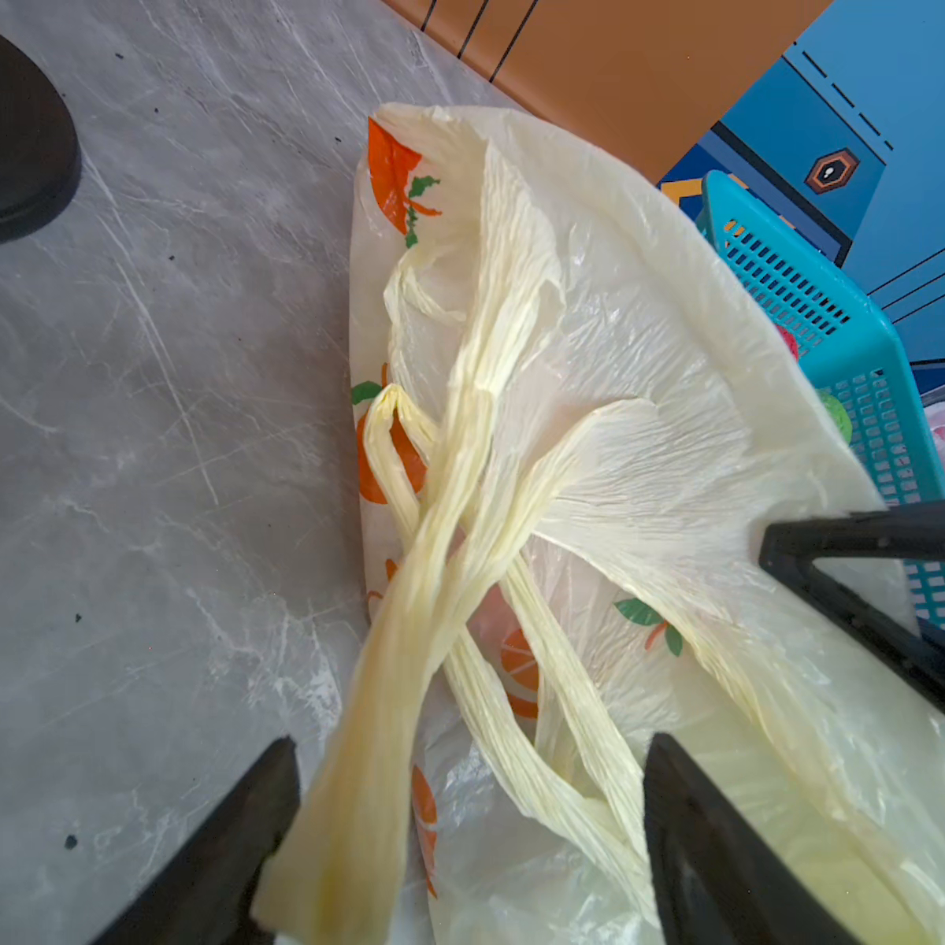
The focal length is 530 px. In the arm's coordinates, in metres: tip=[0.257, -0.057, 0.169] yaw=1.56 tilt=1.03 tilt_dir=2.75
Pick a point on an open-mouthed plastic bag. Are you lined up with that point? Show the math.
Open-mouthed plastic bag: pixel (596, 424)
Going straight down, the gripper lands at: (278, 748)
Error right in the picture ≈ 0.056 m
Error up in the picture ≈ 0.091 m
Picture right, in the arm's axes = (cos(yaw), sin(yaw)) = (cos(1.56), sin(1.56)) = (0.011, 1.000)
Picture up, in the arm's axes = (-sin(yaw), cos(yaw)) = (-1.000, 0.011)
Move = error right × picture right + error up × picture up = 0.056 × (0.011, 1.000) + 0.091 × (-1.000, 0.011) = (-0.090, 0.057) m
New position = tip + move = (0.257, -0.057) + (-0.090, 0.057) = (0.167, 0.000) m
Distance to move = √((-0.090)² + 0.057²) = 0.107 m
Lined up (within 0.02 m)? 0.107 ≥ 0.02, so no
